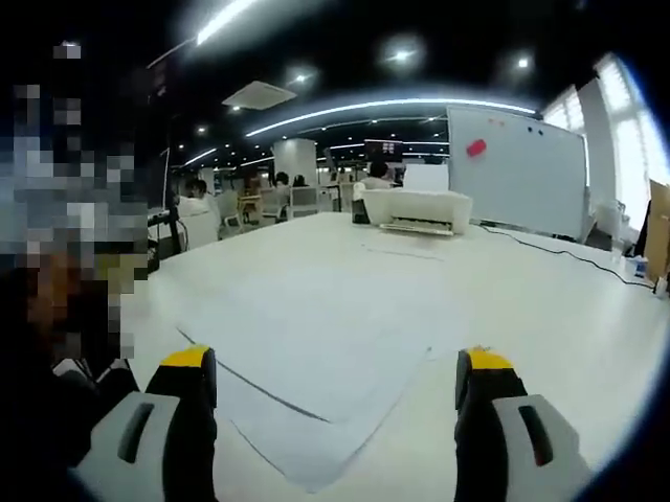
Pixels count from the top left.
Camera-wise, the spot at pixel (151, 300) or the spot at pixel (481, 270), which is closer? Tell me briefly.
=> That's the spot at pixel (151, 300).
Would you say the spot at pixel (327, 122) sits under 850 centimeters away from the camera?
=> Yep
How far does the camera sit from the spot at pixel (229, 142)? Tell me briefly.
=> 441.2 centimeters or so.
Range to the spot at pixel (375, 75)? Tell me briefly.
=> Close to 245.6 centimeters.
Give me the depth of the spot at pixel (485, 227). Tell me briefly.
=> The camera is 85.4 centimeters from the spot at pixel (485, 227).
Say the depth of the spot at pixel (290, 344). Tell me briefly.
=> The spot at pixel (290, 344) sits about 24.0 centimeters away.
